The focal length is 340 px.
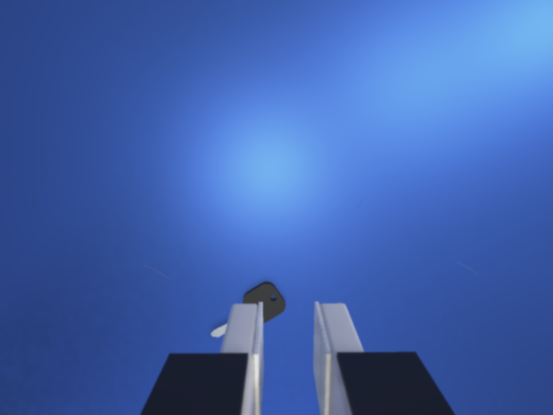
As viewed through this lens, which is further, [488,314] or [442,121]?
[488,314]

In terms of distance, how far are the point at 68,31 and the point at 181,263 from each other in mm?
145

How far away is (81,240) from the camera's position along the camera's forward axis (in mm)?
212

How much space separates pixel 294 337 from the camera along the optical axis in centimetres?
22.8

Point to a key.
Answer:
[256,297]

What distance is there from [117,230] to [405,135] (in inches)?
7.19

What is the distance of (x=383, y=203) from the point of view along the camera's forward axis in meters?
0.208

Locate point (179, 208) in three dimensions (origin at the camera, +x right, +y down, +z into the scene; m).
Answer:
(-0.059, 0.001, 0.208)

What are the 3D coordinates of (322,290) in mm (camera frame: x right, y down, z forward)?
(30, 54, 221)

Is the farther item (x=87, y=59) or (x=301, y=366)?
(x=301, y=366)

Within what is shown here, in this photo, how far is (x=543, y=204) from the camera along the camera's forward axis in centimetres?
20.9

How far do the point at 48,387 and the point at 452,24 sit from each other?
342 millimetres

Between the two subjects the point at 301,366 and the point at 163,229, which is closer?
the point at 163,229

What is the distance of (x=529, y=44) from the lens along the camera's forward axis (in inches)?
7.45

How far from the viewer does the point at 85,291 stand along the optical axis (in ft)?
0.722

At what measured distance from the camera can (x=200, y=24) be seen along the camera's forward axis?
0.186m

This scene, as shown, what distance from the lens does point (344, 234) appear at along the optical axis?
21.3 cm

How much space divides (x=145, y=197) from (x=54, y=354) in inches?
5.04
